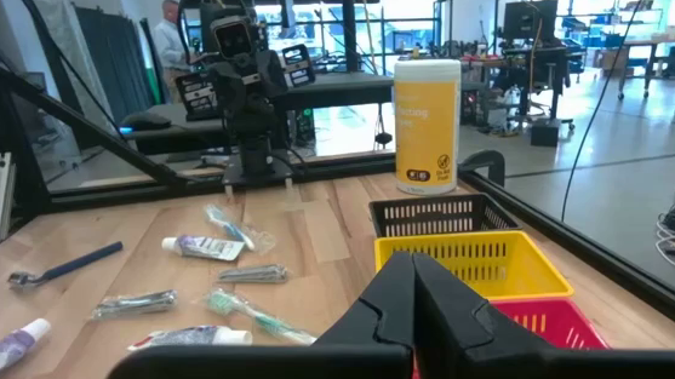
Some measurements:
If the image were mistakenly rotated 180 degrees, which side of centre would the black slotted basket near x=467, y=213 land on, right or left?
left
Which way should the camera pan to bring the white lid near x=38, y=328 to the centre of the view, right or left?
left
